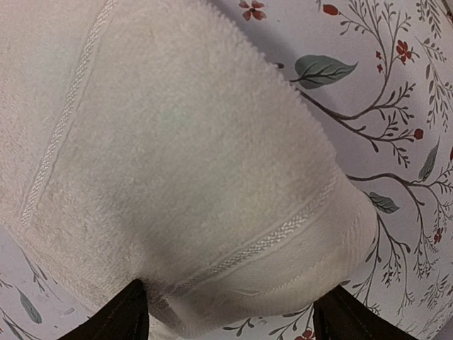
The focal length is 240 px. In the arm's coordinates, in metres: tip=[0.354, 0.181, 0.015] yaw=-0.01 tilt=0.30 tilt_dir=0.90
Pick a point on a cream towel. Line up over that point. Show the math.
Cream towel: at (165, 162)
Where the gripper would land: (230, 290)
Error right in the image ≈ -0.022 m
Error up in the image ≈ 0.056 m
Image right, in the arm's axes = (cos(yaw), sin(yaw)) = (cos(-0.01), sin(-0.01)) = (1.000, -0.010)
Image up, in the arm's axes = (-sin(yaw), cos(yaw)) = (0.010, 1.000)
Move = error right × image right + error up × image up = -0.022 × (1.000, -0.010) + 0.056 × (0.010, 1.000) = (-0.021, 0.056) m
Target = tip + move = (0.354, 0.181) + (-0.021, 0.056) = (0.333, 0.237) m
Distance to move = √((-0.021)² + 0.056²) = 0.060 m
Lined up already (within 0.02 m)? 0.060 ≥ 0.02, so no
